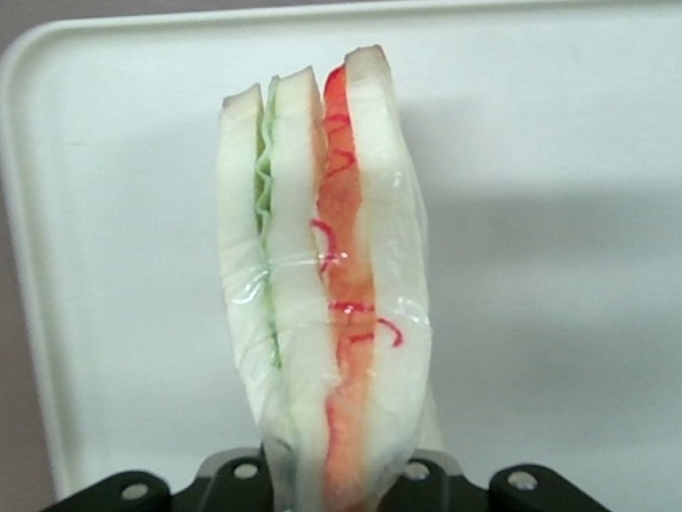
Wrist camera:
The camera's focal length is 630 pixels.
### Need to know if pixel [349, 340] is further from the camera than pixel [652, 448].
no

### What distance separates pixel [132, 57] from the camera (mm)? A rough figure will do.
251 mm

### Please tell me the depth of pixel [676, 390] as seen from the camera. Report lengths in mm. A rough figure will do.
263 mm

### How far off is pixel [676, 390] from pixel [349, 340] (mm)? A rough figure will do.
203 mm

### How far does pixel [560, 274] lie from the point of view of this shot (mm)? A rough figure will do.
253 mm

